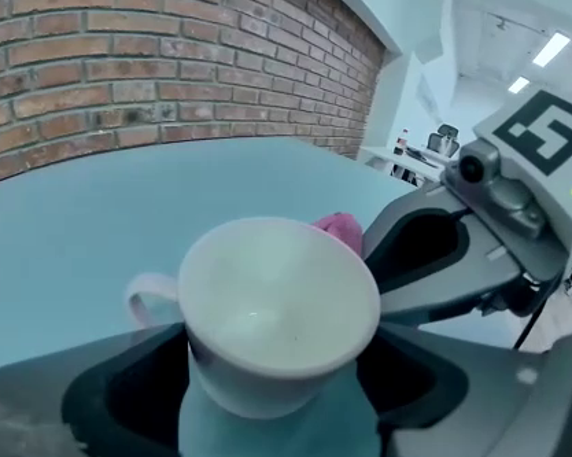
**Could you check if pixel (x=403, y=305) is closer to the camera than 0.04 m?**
no

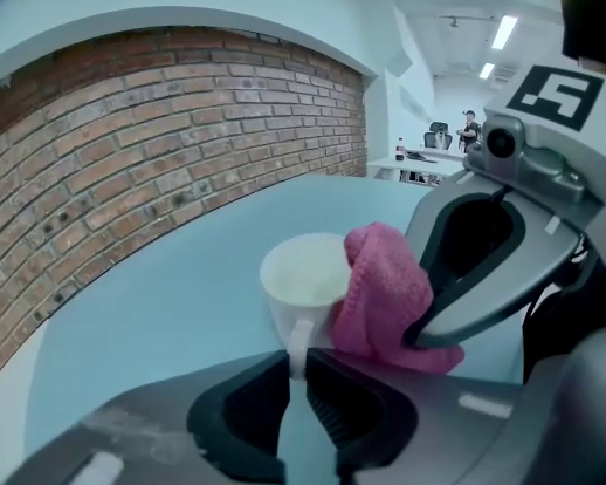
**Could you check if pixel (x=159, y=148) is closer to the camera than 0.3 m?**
no

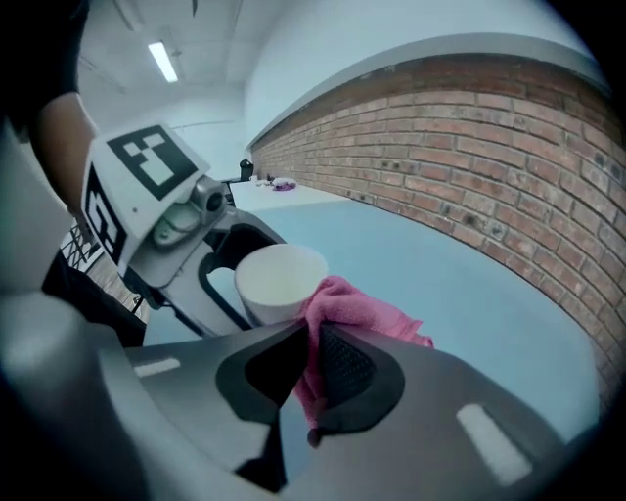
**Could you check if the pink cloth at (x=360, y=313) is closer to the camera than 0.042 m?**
no

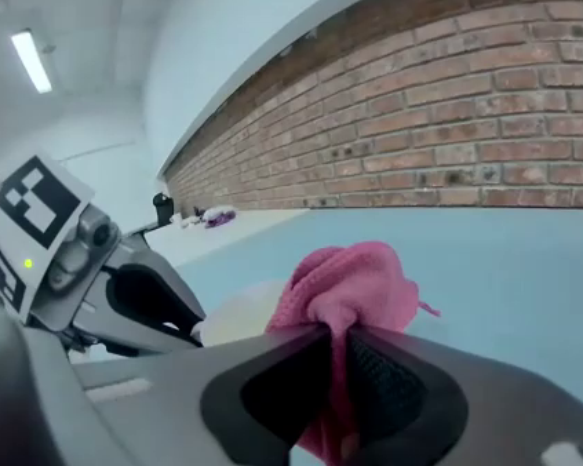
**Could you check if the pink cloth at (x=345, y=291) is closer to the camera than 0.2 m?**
yes

